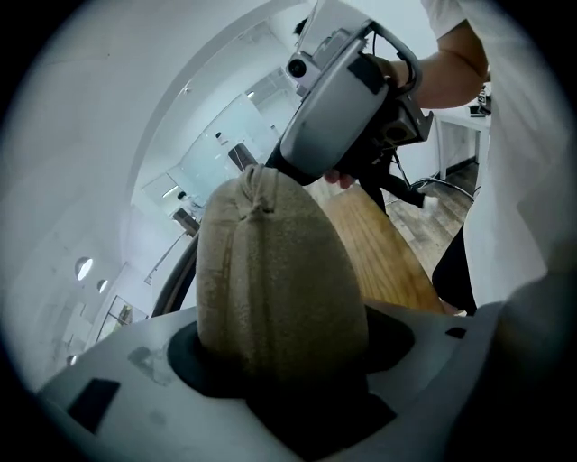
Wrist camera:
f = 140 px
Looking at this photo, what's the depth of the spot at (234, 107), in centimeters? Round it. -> 206 centimeters
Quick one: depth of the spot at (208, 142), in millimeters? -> 2472 millimeters
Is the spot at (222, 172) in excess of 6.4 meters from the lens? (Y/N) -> N
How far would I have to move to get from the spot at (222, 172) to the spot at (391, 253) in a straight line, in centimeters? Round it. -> 358 centimeters
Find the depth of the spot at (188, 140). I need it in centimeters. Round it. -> 236 centimeters
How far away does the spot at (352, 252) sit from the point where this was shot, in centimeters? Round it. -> 41 centimeters
